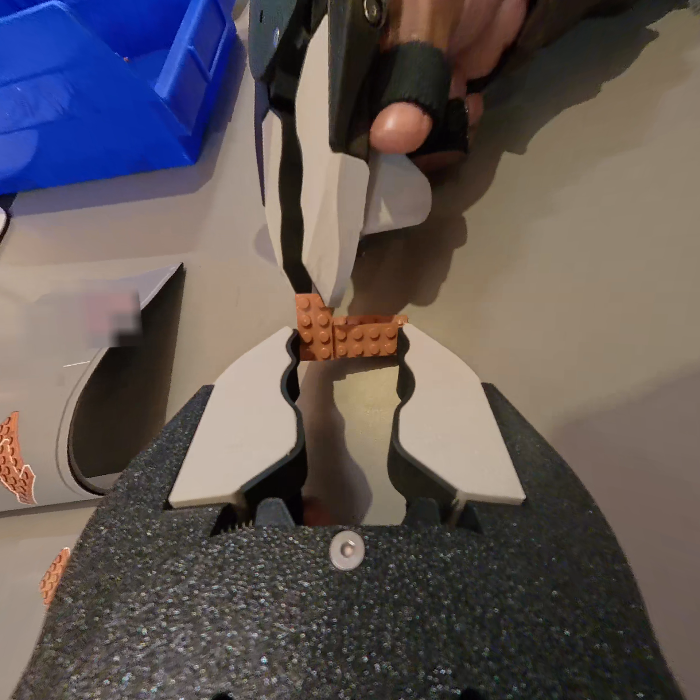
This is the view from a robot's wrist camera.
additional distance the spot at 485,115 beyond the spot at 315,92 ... 0.097 m
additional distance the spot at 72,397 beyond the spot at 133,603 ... 0.089 m
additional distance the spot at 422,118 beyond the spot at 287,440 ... 0.027 m
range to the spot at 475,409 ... 0.083 m
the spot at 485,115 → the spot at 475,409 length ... 0.219 m
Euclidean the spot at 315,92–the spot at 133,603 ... 0.142 m
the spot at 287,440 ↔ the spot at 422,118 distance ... 0.114 m
